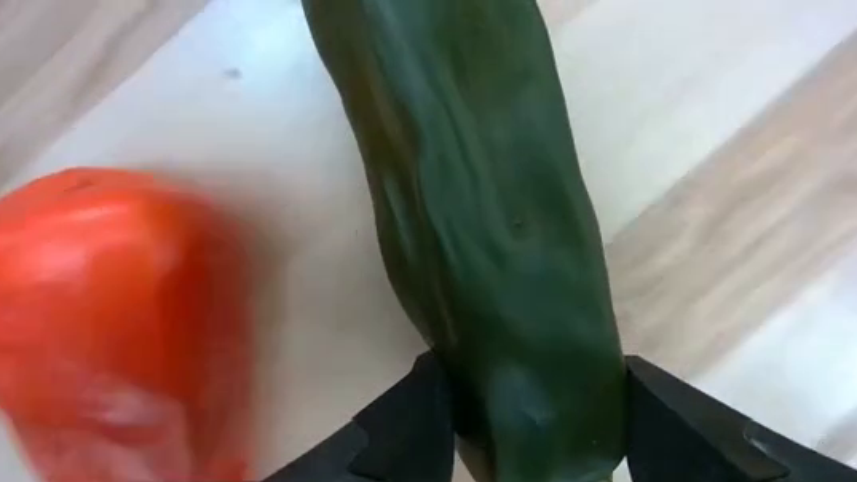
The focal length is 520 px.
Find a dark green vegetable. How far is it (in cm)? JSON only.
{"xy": [441, 64], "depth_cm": 7.8}
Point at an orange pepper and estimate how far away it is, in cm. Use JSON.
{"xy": [114, 318], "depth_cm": 7.6}
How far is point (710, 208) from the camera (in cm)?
12.4
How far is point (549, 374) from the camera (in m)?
0.091
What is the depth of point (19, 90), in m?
0.092
